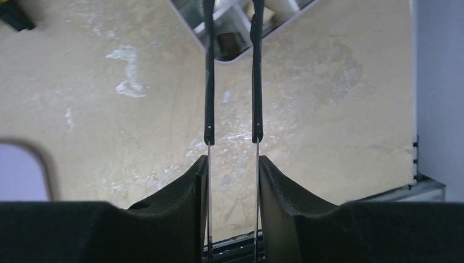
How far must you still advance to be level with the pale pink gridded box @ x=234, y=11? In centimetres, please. About 14.6 centimetres
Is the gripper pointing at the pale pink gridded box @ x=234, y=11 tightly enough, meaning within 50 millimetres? Yep
